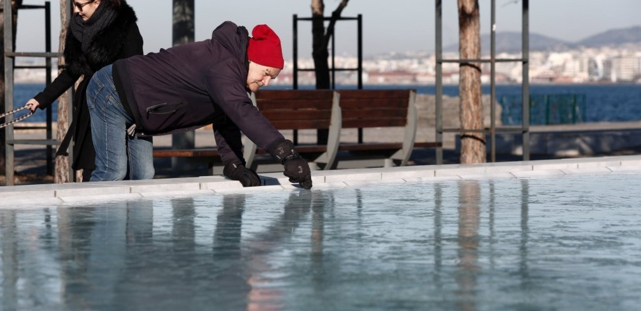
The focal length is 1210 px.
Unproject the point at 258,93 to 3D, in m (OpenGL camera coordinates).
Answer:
(-0.63, 0.63, -12.31)

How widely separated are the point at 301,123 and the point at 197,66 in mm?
5908

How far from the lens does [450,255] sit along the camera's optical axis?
5.49 metres

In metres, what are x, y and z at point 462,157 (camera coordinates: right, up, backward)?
(1.70, -0.02, -14.50)

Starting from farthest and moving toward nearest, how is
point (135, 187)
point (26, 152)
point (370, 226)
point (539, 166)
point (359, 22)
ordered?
point (26, 152) → point (359, 22) → point (539, 166) → point (135, 187) → point (370, 226)

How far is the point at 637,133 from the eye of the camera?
21.3 metres

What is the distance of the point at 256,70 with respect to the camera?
698cm

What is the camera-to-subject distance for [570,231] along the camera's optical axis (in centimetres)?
638

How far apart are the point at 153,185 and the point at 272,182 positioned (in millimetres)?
965

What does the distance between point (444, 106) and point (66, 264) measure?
32911mm

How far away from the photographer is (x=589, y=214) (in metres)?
7.20

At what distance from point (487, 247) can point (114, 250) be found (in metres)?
1.76

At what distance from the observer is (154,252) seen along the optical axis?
5547mm

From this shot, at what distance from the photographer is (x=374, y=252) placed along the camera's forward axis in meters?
5.57

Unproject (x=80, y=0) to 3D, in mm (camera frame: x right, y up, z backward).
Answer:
(-1463, 945, -7371)

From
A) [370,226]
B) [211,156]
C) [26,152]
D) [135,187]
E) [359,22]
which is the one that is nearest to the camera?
[370,226]

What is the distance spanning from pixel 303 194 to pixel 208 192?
2.15 feet

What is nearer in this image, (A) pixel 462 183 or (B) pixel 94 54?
(B) pixel 94 54

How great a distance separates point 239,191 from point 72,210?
145 cm

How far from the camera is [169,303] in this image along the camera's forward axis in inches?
167

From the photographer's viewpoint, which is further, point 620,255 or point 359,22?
point 359,22

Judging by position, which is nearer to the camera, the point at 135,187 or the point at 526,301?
the point at 526,301

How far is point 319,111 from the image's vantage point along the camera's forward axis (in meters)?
13.0
